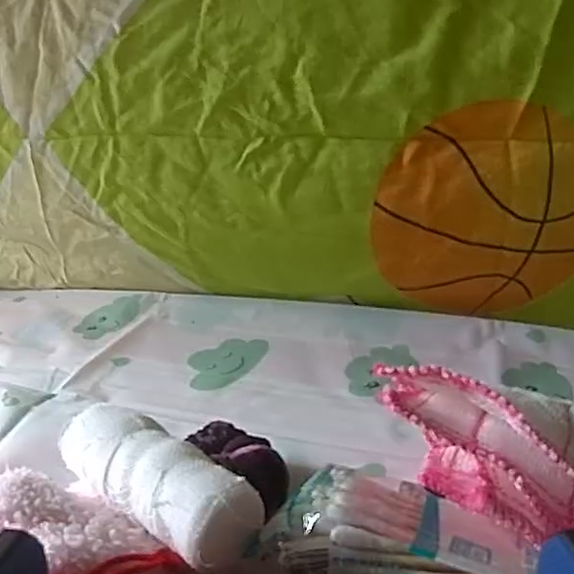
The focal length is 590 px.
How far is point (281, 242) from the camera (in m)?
0.384
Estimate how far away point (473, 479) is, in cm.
18.6
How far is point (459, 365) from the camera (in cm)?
35.2
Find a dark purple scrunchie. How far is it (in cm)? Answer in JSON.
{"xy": [239, 453], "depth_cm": 23.2}
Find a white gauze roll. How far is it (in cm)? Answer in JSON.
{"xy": [201, 509], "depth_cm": 17.5}
